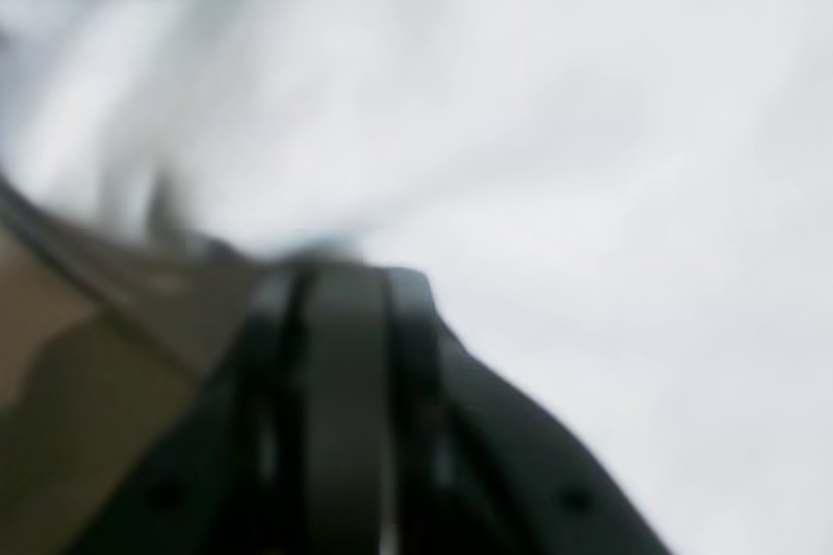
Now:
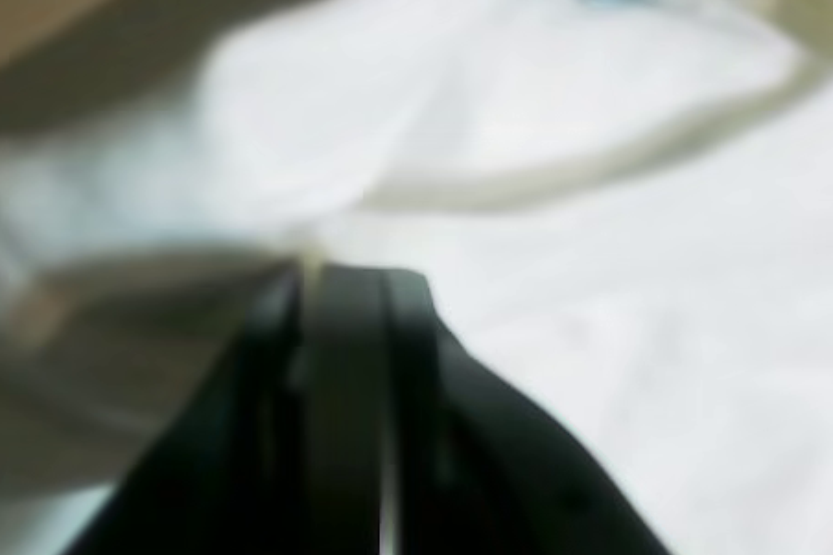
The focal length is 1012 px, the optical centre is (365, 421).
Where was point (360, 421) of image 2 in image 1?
on the gripper
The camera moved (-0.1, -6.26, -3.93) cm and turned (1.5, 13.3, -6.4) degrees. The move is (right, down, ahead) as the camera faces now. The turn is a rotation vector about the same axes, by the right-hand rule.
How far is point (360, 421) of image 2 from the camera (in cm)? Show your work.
In image 1: it moves with the camera, so can't triangulate
Depth by eye ≈ 9.2 cm
